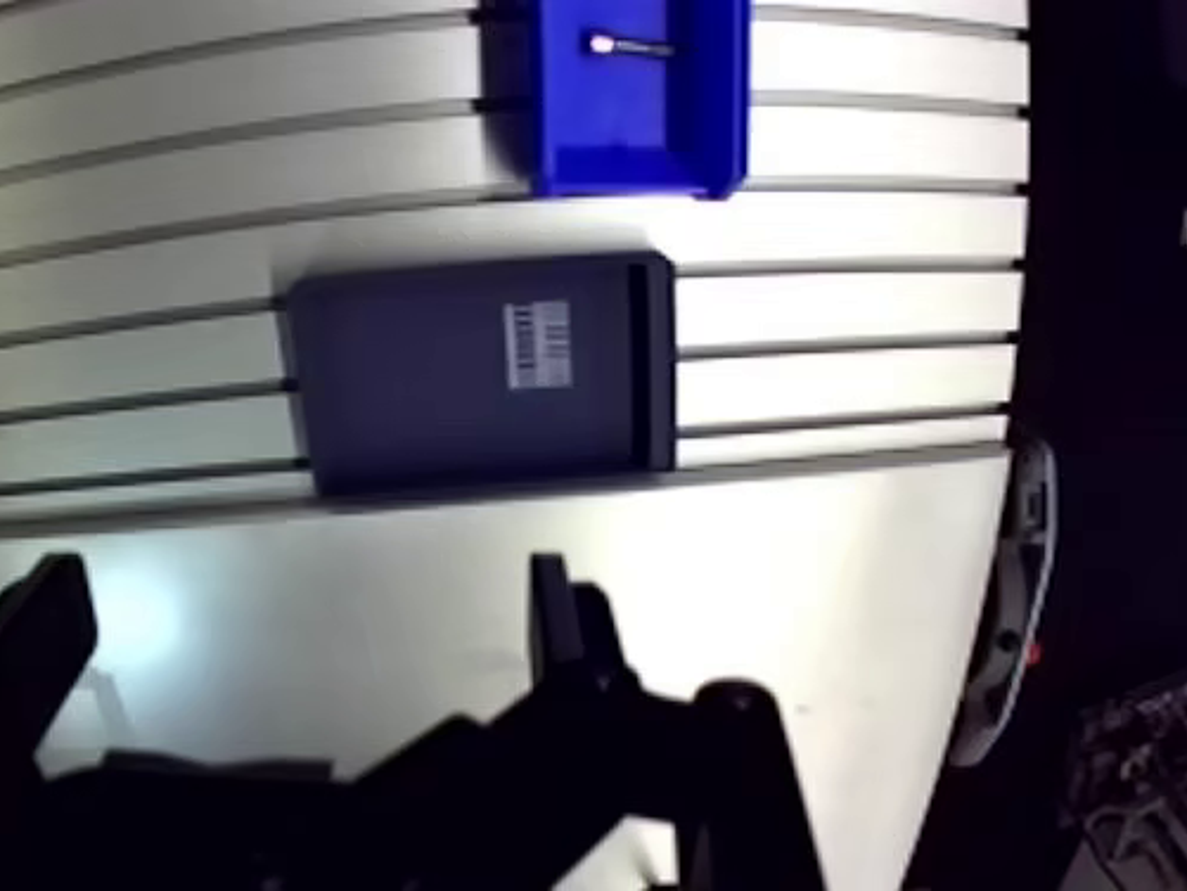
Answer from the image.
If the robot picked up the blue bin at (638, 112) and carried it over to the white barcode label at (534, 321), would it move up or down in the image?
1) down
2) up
1) down
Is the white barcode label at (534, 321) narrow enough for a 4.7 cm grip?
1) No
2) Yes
2) Yes
